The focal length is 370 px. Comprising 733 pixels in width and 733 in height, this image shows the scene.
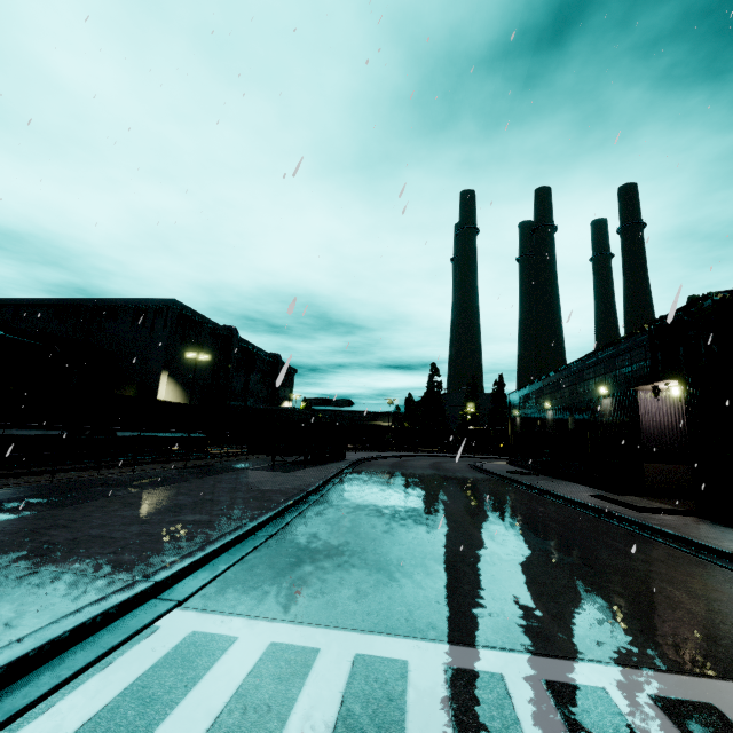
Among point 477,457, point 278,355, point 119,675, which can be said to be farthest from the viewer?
point 278,355

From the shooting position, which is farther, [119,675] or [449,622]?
[449,622]

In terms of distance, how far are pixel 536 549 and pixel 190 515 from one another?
29.0 ft

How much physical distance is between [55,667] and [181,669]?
1.22m

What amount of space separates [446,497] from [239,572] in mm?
11791

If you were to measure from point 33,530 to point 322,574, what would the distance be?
6101 mm

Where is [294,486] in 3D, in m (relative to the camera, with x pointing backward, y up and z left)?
(-15.79, -5.16, 3.08)

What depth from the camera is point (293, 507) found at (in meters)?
12.2

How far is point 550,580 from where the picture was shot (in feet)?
23.2

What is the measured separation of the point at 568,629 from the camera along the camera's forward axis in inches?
205

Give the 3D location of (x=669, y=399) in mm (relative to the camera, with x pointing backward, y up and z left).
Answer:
(-17219, -1534, -14232)

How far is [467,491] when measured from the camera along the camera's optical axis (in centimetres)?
1891

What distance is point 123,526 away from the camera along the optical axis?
8227mm

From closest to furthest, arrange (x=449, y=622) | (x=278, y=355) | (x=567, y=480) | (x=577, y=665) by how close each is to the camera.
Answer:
1. (x=577, y=665)
2. (x=449, y=622)
3. (x=567, y=480)
4. (x=278, y=355)

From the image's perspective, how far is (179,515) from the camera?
372 inches

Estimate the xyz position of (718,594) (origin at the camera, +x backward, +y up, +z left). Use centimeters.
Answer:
(-678, -423, -652)

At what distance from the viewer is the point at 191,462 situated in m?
24.0

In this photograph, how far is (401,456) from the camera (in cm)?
4947

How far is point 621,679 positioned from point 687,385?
14188 millimetres

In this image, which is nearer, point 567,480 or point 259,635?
point 259,635

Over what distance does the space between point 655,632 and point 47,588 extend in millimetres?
8552

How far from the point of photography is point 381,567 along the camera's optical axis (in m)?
7.27

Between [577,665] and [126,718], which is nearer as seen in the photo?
[126,718]
